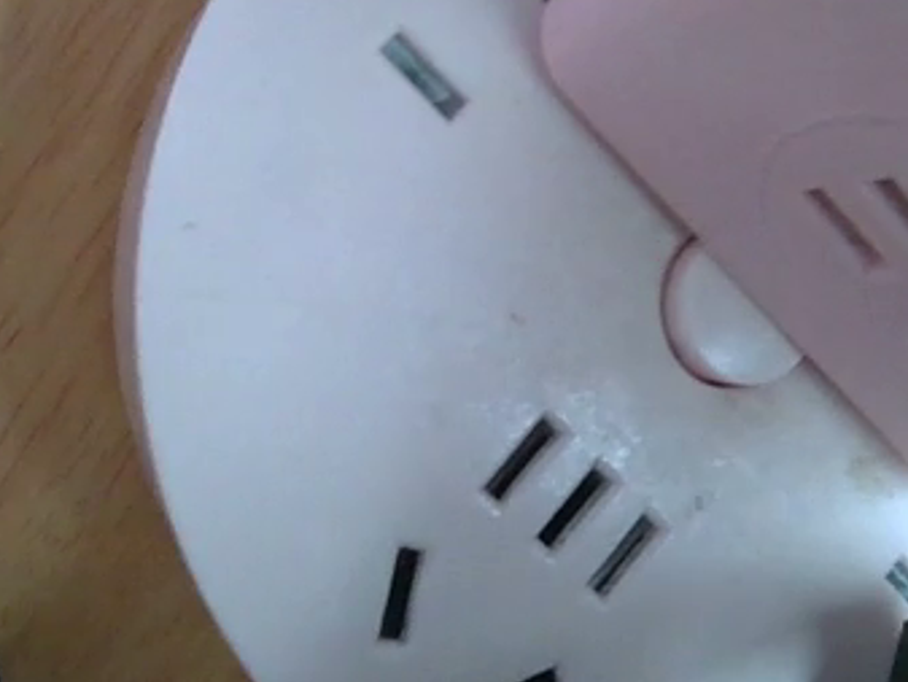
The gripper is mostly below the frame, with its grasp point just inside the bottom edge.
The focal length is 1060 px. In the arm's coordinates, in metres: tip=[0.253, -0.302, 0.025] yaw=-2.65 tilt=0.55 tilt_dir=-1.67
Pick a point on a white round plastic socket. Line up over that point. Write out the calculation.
White round plastic socket: pixel (561, 586)
Spot straight below the gripper: (443, 670)
Gap right in the image ~ 0.007 m
Gap up in the image ~ 0.010 m
Image right, in the arm's axes = (cos(yaw), sin(yaw)) = (cos(-2.65), sin(-2.65)) = (-0.882, -0.472)
Image up, in the arm's axes = (-sin(yaw), cos(yaw)) = (0.472, -0.882)
Move = gap right * image right + gap up * image up = 0.007 * (-0.882, -0.472) + 0.010 * (0.472, -0.882) = (-0.001, -0.012) m
New position = tip + move = (0.253, -0.302) + (-0.001, -0.012) = (0.252, -0.314) m
Length of the move = sqrt((-0.001)**2 + (-0.012)**2) = 0.012 m
Lined up already (within 0.02 m)? 0.012 < 0.02, so yes
